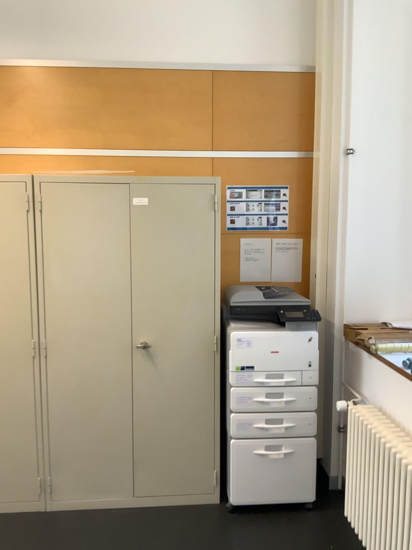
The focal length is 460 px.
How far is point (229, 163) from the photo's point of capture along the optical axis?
3047mm

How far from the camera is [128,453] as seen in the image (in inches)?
104

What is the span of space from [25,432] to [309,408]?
1605 mm

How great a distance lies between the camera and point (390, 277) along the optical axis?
9.12ft

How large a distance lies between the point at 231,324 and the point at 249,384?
344 millimetres

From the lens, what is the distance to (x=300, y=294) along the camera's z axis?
10.2 feet

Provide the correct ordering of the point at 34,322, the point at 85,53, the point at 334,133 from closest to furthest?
the point at 34,322 < the point at 334,133 < the point at 85,53

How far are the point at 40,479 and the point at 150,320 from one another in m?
1.11

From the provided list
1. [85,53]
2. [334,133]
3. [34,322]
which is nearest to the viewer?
[34,322]

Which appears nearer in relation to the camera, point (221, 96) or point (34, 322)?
point (34, 322)

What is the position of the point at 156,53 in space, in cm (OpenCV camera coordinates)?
(-31, -138, 295)

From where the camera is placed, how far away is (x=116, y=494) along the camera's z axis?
2674 millimetres

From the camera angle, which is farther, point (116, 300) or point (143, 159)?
point (143, 159)

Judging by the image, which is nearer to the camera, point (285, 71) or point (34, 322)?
point (34, 322)

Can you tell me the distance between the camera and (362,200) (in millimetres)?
2732

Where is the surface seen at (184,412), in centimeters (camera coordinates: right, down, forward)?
(-12, 83, 266)

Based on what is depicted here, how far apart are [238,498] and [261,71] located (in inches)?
104

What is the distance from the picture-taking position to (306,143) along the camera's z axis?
306 centimetres

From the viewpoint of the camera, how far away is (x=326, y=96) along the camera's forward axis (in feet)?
9.09

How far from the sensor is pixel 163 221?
2545 millimetres

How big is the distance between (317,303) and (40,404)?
1.80 metres

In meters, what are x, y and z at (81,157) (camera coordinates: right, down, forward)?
(-0.80, -0.72, 2.96)

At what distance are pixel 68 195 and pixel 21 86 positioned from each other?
96 centimetres
